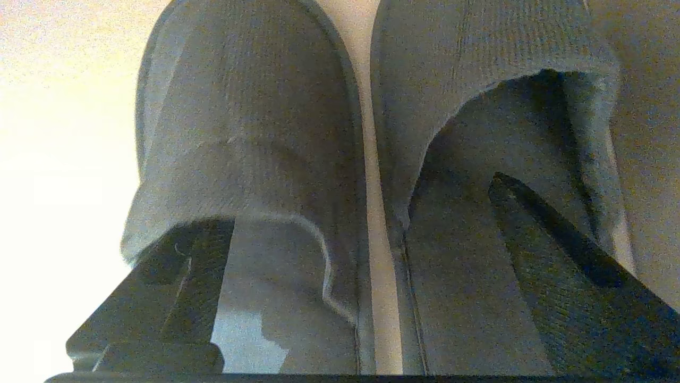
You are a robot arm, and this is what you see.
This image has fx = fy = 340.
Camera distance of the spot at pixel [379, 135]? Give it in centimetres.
16.1 centimeters.

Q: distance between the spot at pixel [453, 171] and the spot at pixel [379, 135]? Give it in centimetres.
3.8 centimeters.

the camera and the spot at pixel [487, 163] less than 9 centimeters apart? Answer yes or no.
No.

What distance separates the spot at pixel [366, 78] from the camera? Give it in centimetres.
16.7 centimeters.

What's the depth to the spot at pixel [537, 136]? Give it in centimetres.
14.9 centimeters.

